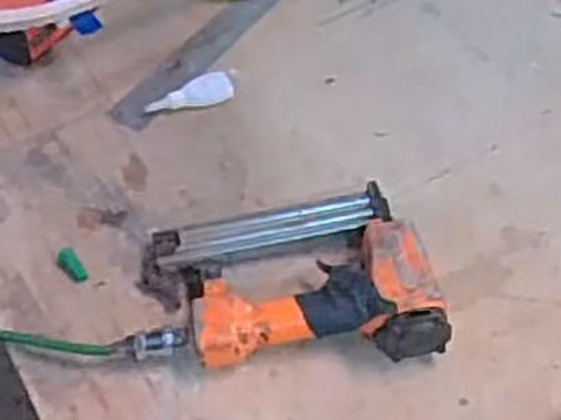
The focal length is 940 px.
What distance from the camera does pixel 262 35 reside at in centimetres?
98.1

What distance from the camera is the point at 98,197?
33.98 inches

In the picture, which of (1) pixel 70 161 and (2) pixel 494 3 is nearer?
(1) pixel 70 161

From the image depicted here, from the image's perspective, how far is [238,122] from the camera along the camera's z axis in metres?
0.91

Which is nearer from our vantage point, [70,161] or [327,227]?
[327,227]

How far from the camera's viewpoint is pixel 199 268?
2.579 feet

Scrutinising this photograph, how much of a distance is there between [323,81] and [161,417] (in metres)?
0.38

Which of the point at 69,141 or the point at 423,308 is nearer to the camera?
the point at 423,308

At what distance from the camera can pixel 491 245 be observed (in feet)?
2.66

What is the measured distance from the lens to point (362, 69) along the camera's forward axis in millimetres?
947

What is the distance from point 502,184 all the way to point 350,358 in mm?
227

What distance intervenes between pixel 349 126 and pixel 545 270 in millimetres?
233

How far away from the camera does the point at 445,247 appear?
80.9 centimetres

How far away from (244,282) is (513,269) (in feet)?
0.76

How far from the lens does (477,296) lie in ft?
2.57

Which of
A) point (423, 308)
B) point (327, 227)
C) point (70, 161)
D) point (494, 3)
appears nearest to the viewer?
point (423, 308)

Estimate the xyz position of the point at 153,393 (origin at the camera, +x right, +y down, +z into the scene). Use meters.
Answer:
(-0.098, 0.143, 0.742)

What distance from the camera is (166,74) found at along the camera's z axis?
95.2 centimetres

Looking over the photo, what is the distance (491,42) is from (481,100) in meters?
0.09

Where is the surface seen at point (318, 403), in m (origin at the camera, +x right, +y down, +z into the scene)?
(0.029, 0.149, 0.730)

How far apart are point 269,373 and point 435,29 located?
1.417 feet

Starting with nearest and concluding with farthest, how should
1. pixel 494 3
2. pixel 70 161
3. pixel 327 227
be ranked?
pixel 327 227
pixel 70 161
pixel 494 3

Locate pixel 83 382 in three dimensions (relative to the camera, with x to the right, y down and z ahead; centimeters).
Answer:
(-15.4, 13.5, 75.0)
